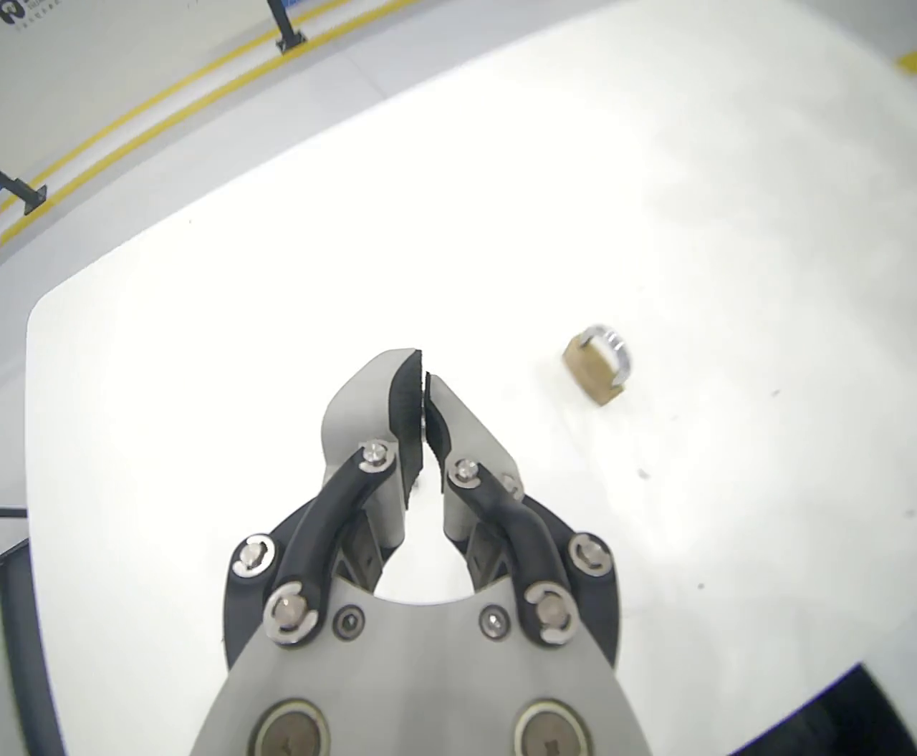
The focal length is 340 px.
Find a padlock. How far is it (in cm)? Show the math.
Pixel: (597, 364)
Edges: (580, 333), (620, 392)
Apparent size = sqrt((620 - 580)^2 + (392 - 333)^2) = 71 px
Actual size ≈ 4.5 cm
Distance = focal length * actual size / apparent size = 340 * 4.5 / 71 = 21.5 cm
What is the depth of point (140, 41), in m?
1.252
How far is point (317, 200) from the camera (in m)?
0.331
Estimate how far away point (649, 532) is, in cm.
20.5
